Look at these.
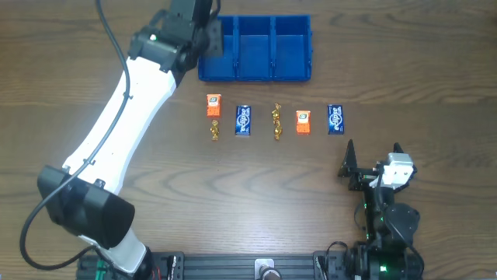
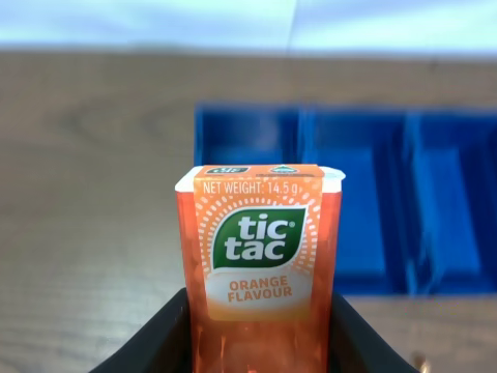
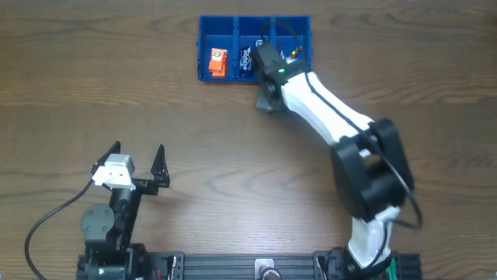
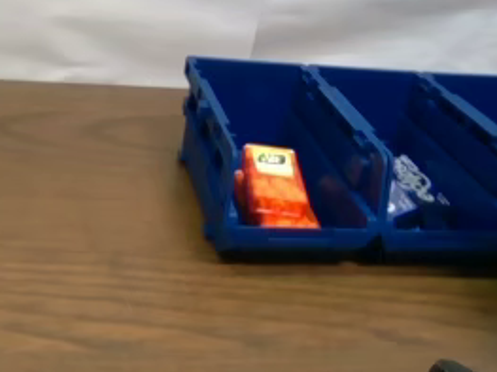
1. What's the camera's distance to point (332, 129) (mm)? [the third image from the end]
Roughly 325 mm
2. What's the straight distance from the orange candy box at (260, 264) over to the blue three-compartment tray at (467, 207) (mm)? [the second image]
Roughly 370 mm
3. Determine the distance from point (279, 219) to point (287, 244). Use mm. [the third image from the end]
Roughly 6 mm
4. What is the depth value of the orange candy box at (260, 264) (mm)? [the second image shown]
Roughly 72 mm
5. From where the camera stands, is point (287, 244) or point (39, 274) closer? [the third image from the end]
Point (287, 244)
